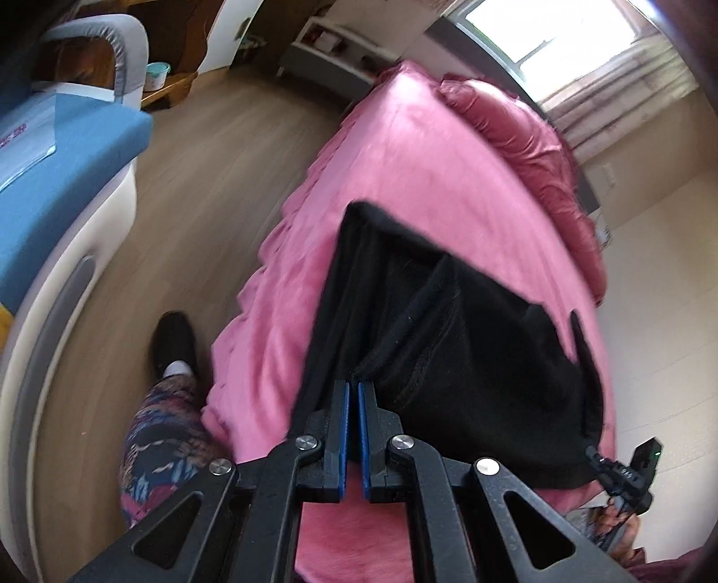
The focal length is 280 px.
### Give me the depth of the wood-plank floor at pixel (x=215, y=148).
29.3 inches

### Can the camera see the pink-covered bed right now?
yep

